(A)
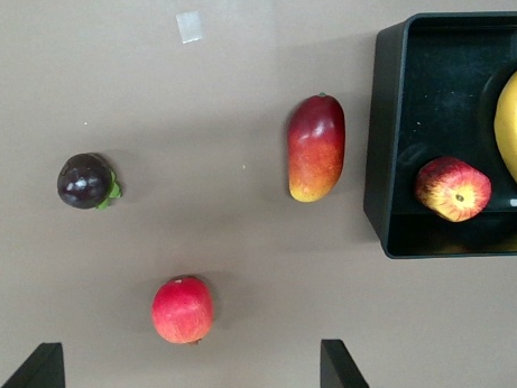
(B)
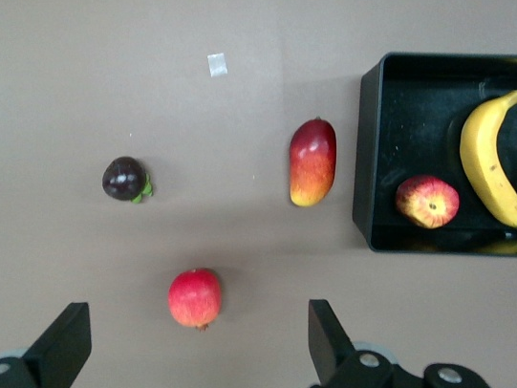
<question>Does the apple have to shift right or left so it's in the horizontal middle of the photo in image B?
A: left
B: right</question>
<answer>A</answer>
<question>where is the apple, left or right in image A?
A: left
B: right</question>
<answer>B</answer>
